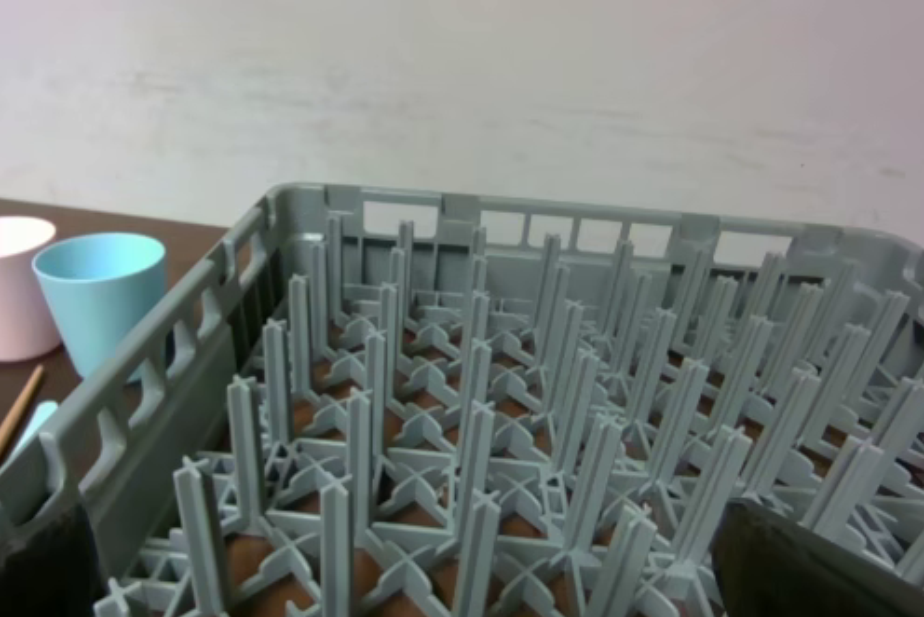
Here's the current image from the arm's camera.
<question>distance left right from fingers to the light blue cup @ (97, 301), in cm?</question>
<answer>18.6 centimetres left</answer>
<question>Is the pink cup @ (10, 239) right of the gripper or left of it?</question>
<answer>left</answer>
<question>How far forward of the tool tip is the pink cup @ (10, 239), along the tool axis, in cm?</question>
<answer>33.3 centimetres</answer>
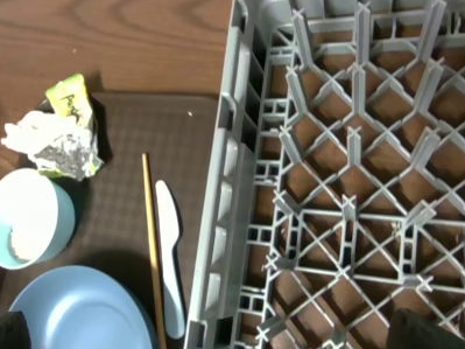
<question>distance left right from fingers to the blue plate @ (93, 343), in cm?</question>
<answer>13.5 centimetres left</answer>
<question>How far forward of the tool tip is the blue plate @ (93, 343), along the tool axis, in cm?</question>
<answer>25.2 centimetres</answer>
